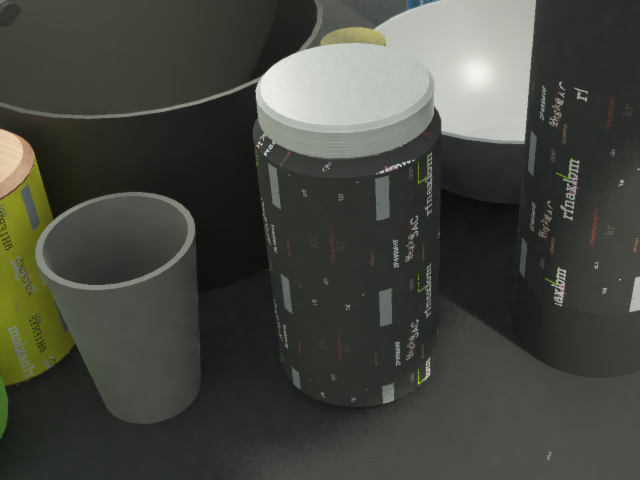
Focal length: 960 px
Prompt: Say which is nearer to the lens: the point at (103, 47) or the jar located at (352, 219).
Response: the jar located at (352, 219)

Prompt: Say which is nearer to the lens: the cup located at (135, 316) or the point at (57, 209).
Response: the cup located at (135, 316)

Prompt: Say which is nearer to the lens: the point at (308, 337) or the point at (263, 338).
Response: the point at (308, 337)

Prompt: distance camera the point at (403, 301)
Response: 40.7 cm

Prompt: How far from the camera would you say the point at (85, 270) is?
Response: 44.1 cm

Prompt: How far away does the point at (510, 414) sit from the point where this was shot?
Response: 43.8 cm

